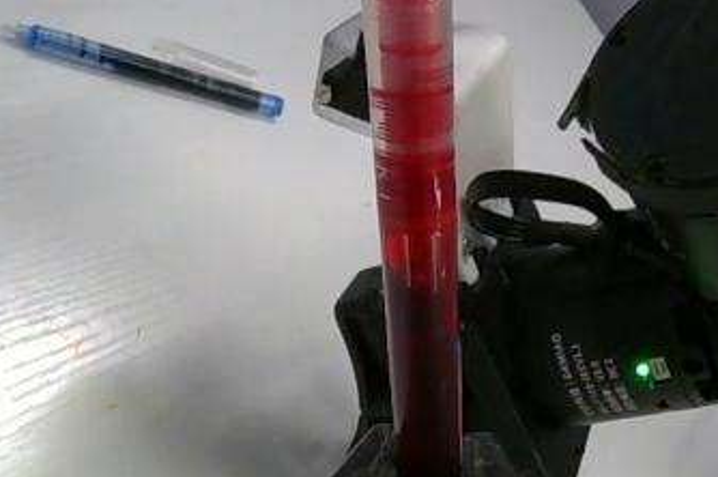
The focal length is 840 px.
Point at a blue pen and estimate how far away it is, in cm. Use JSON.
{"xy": [39, 39], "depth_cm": 32.3}
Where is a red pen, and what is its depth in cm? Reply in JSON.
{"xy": [407, 7], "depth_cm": 8.8}
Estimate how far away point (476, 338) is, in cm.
22.8
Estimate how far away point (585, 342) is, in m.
0.232
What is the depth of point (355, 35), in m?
0.215
